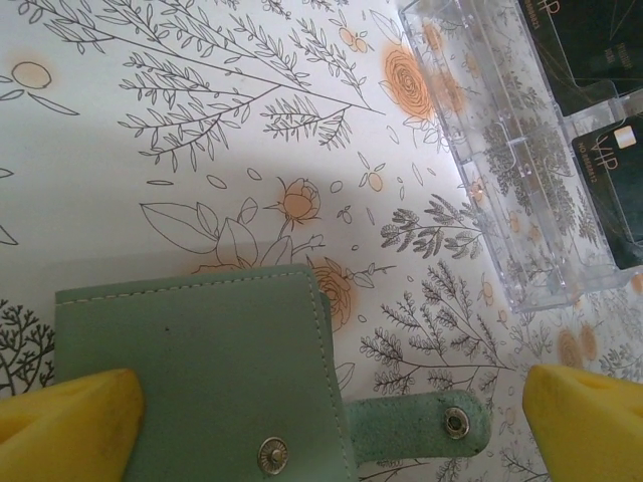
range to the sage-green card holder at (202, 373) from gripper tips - 3.4 cm
